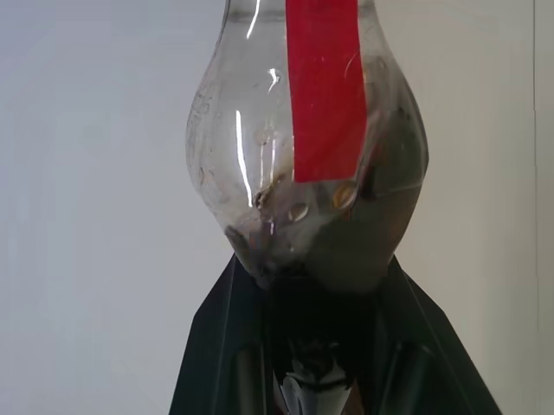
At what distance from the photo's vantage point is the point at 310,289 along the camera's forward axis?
6.3 centimetres

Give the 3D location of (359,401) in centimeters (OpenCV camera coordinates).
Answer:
(1.8, 4.1, 7.2)

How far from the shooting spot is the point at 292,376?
0.07 metres

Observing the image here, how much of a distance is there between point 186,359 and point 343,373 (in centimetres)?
3.4

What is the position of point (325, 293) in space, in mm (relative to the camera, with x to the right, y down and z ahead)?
(9, 16, 64)

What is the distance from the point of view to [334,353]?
0.230 feet

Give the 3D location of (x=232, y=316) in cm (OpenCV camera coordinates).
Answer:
(-0.8, 2.0, 6.3)

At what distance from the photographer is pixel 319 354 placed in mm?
70

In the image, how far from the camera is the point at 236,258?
0.243ft

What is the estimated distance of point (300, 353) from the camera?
7.0cm

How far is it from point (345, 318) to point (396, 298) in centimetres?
1.1

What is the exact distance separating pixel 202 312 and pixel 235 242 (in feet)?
0.05

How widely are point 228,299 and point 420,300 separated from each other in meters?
0.04

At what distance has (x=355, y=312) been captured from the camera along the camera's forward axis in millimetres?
67

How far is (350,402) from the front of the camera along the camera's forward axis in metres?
0.07

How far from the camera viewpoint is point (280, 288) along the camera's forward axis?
0.06 meters

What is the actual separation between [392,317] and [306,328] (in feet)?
0.05
